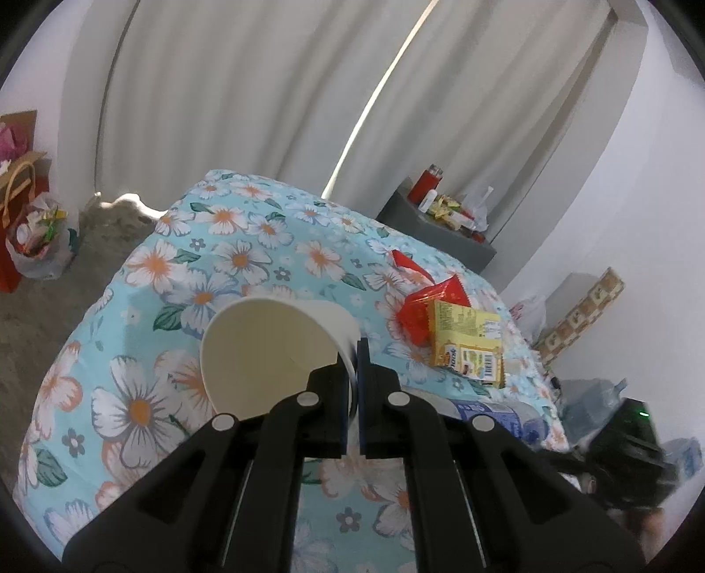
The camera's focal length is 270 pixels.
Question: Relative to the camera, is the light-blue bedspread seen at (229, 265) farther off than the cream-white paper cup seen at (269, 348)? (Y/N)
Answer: Y

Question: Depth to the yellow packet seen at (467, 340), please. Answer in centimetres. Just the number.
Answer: 28.5

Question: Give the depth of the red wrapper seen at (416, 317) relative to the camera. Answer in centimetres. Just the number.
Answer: 30.1

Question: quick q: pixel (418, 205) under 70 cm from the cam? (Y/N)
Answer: N

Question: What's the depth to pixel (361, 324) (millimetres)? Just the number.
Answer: 274

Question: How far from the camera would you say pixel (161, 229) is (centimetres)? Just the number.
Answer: 23.0

